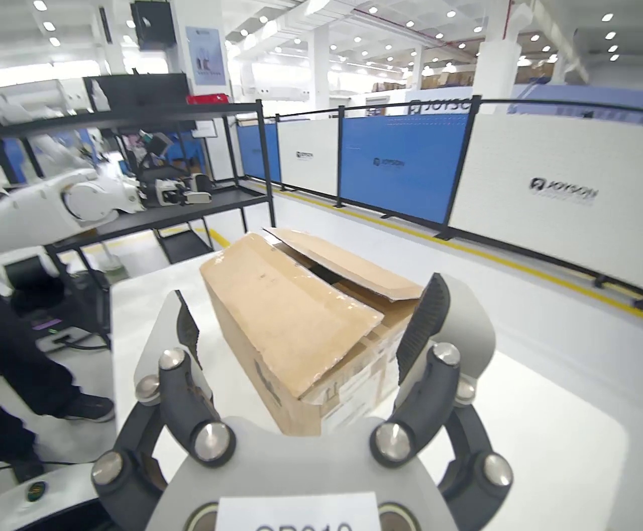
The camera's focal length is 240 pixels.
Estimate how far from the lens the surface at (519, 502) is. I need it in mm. The surface at (519, 502) sits about 245 mm away.
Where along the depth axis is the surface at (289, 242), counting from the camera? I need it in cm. Somewhere near 38.4 cm.
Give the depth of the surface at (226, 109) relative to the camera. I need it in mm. The surface at (226, 109) sits about 825 mm away.
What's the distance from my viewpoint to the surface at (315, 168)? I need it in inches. About 131.9 in from the camera.
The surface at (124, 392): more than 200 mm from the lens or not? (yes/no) Yes.
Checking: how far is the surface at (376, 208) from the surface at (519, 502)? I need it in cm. I get 282.3 cm.
